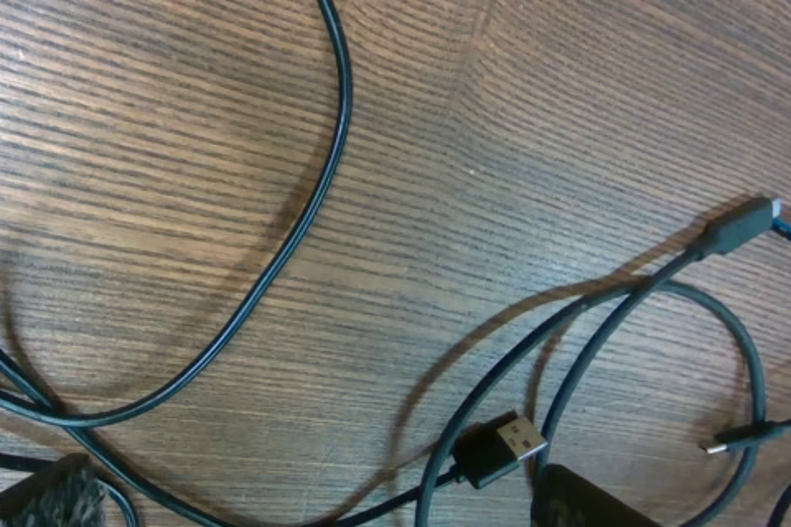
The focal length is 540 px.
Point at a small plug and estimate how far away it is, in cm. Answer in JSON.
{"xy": [498, 443], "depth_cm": 17.3}
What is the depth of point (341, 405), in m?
0.160
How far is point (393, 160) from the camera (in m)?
0.143
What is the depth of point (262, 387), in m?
0.150
